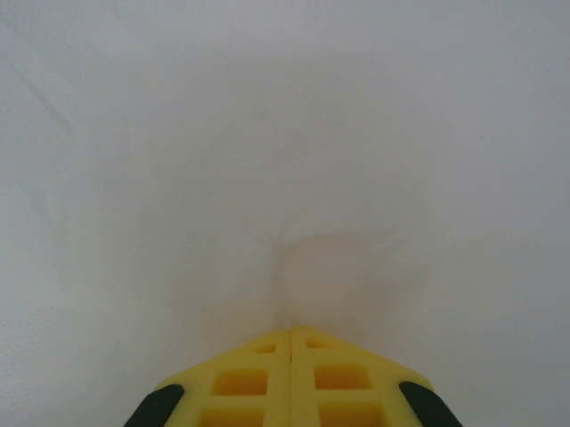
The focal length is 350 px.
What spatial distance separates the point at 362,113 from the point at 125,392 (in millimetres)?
90

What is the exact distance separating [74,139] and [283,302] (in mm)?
67

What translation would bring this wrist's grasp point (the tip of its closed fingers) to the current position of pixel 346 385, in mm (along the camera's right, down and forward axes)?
(11, 0, -21)

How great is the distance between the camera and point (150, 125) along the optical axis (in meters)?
0.09

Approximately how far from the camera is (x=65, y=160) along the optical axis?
8.7cm

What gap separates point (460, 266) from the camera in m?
0.09

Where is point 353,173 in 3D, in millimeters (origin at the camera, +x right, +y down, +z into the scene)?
(17, -10, 88)

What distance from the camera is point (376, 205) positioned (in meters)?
0.09

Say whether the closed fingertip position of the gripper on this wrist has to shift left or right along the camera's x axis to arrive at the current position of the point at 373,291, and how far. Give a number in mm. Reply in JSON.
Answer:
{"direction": "right", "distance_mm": 20}

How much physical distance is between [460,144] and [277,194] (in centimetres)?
4.9

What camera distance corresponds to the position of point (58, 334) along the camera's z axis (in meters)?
0.08

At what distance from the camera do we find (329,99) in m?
0.09

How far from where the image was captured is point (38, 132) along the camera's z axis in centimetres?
8.7

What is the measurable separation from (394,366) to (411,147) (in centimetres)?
5.3

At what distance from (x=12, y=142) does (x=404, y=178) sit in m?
0.10

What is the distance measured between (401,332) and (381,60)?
7.0 centimetres

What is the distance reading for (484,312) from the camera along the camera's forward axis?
8.4cm

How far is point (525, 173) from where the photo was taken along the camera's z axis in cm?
8.8

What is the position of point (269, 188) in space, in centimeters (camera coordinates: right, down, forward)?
(-0.4, -0.6, 8.8)

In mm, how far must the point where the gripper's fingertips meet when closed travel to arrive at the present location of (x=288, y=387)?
31

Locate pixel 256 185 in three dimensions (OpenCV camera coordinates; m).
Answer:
(-0.007, -0.007, 0.088)
